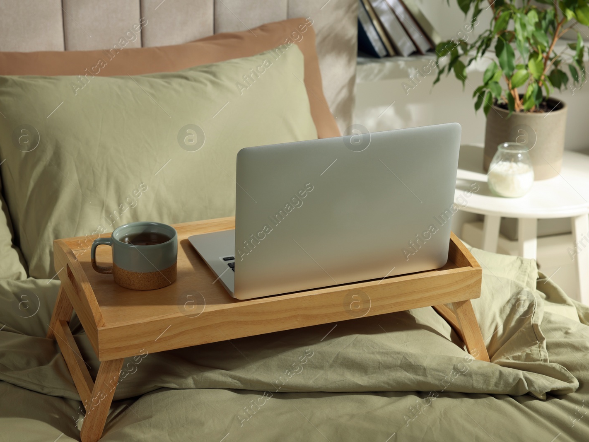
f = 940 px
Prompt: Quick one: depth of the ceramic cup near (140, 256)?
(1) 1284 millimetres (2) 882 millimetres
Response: 1

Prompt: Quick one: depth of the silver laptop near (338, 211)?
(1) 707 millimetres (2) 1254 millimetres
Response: 2

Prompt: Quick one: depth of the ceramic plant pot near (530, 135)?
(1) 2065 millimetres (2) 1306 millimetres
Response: 1

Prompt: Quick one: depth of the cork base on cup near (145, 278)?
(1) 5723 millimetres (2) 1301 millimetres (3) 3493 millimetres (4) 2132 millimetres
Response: 2

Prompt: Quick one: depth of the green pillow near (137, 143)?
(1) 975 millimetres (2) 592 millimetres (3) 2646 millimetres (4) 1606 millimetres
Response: 4

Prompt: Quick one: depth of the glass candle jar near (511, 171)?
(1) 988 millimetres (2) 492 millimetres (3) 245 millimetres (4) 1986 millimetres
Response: 4

